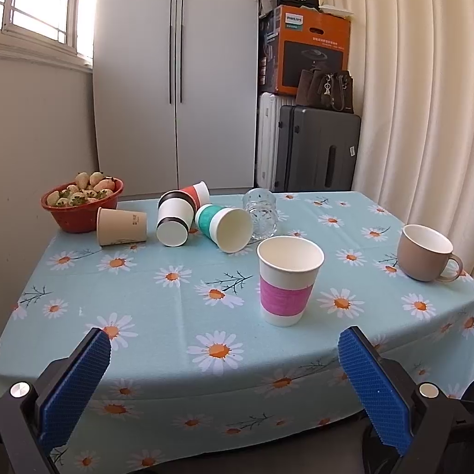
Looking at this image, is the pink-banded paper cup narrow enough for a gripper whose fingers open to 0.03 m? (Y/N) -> N.
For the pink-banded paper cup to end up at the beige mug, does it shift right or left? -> Right.
